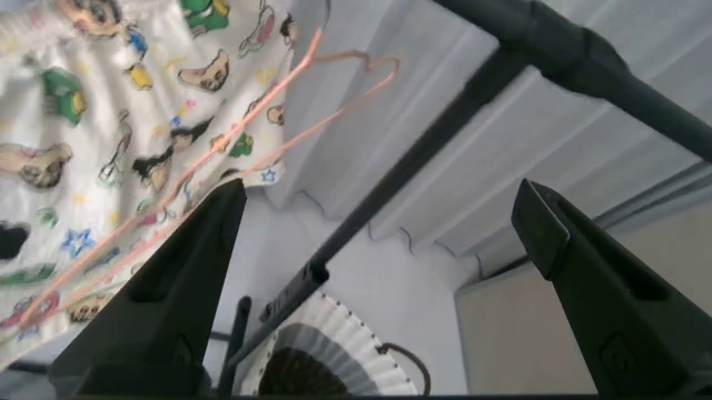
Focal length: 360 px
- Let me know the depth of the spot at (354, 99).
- Along the camera's viewing axis, the spot at (354, 99) is 1049 millimeters out.
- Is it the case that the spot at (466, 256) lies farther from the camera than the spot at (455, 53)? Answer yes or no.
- yes
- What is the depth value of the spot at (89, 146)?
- Measured from the camera, the spot at (89, 146) is 266 millimeters away.
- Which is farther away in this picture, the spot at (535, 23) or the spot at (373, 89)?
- Comparing the spot at (373, 89) and the spot at (535, 23), the more distant object is the spot at (373, 89).
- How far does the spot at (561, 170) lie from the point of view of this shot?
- The distance from the camera to the spot at (561, 170) is 1221 millimeters.
